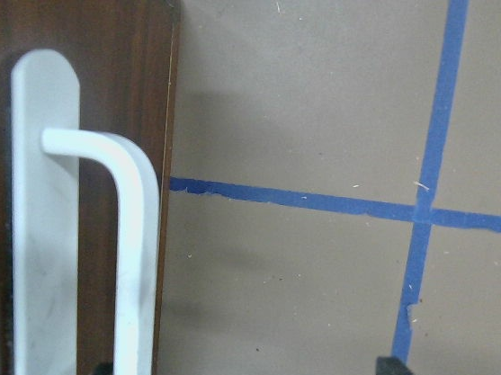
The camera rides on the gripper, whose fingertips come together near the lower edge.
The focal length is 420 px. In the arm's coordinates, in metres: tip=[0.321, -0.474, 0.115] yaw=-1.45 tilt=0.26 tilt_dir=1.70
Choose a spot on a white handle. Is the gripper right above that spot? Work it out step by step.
White handle: at (48, 139)
Spot straight below the gripper: (280, 287)
Error right in the image ≈ -0.057 m
Error up in the image ≈ 0.087 m
Image right, in the arm's axes = (cos(yaw), sin(yaw)) = (cos(-1.45), sin(-1.45)) = (0.121, -0.993)
Image up, in the arm's axes = (-sin(yaw), cos(yaw)) = (0.993, 0.121)
Move = error right × image right + error up × image up = -0.057 × (0.121, -0.993) + 0.087 × (0.993, 0.121) = (0.079, 0.067) m
Target = tip + move = (0.321, -0.474) + (0.079, 0.067) = (0.400, -0.407) m
Length of the move = √(0.079² + 0.067²) = 0.104 m
Lined up (within 0.02 m)? 0.104 ≥ 0.02, so no
